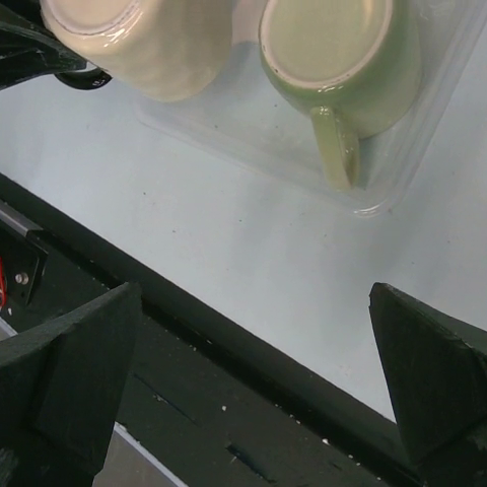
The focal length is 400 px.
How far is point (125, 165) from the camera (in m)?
0.389
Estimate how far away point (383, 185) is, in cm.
28.1
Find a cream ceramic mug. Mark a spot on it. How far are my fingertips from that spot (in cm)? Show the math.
Where the fingertips would meet: at (255, 291), depth ≈ 14.9 cm
Cream ceramic mug: at (166, 48), depth ≈ 22.1 cm
Forward = object depth − fingertip depth = 22.1 − 14.9 = 7.2 cm
Right of the fingertips ≈ -5.0 cm
Down from the fingertips ≈ -12.8 cm
Distance = √(forward² + right² + down²) = √(7.2² + (-5.0)² + (-12.8)²) = 15.5 cm
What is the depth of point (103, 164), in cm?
40.1
